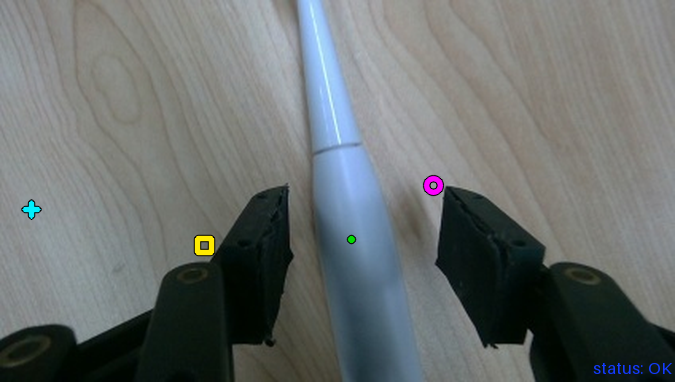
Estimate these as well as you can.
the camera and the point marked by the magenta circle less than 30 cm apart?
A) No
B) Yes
B
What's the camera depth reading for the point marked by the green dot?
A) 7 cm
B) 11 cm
B
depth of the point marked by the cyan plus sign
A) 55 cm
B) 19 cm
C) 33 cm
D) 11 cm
D
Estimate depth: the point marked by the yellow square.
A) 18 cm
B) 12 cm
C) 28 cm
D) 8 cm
B
